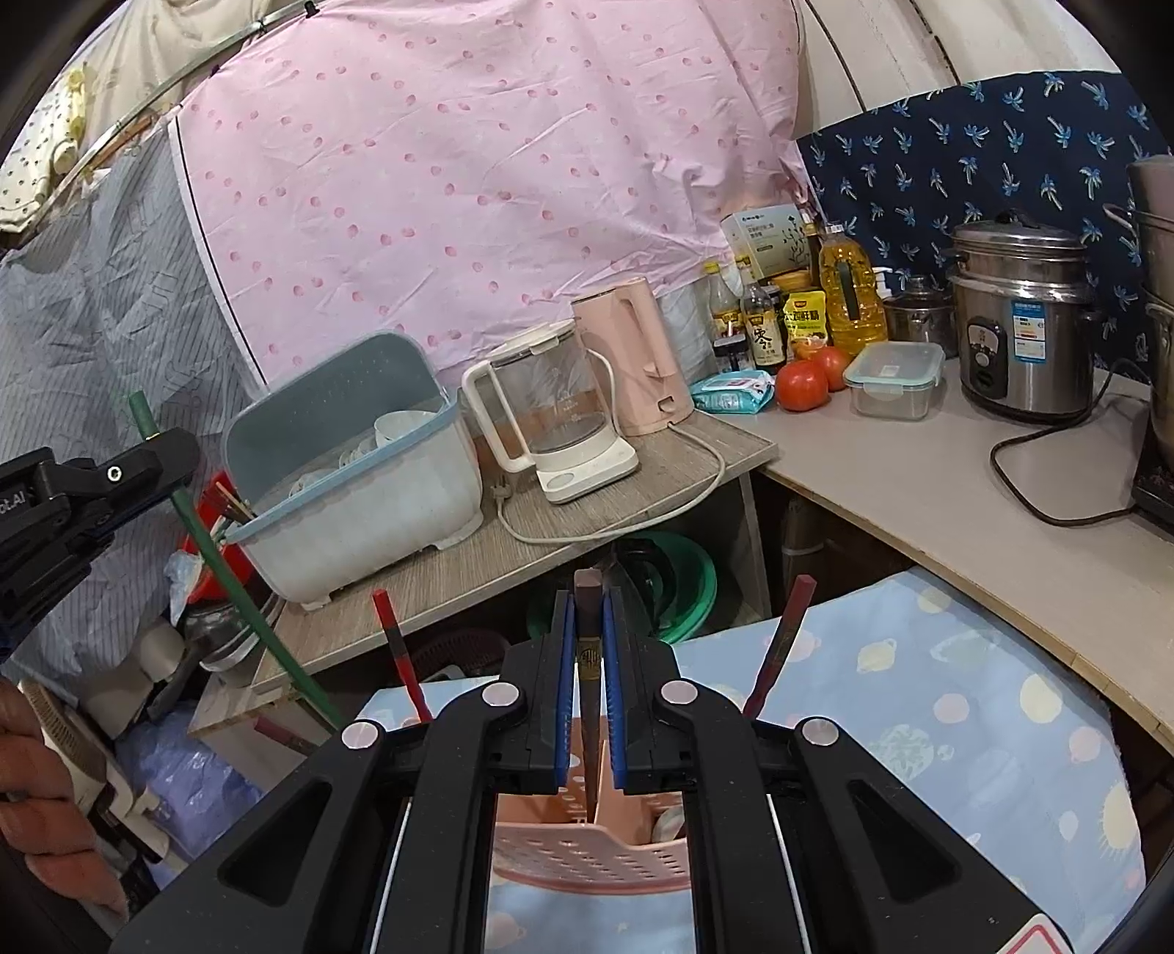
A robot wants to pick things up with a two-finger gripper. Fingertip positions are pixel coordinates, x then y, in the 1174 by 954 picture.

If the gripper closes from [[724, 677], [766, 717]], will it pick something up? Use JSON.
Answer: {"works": false, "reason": "misses"}

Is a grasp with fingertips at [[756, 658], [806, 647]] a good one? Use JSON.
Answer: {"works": false, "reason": "finger_hits_object"}

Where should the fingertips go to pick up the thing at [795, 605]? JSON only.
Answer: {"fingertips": [[761, 634], [806, 670]]}

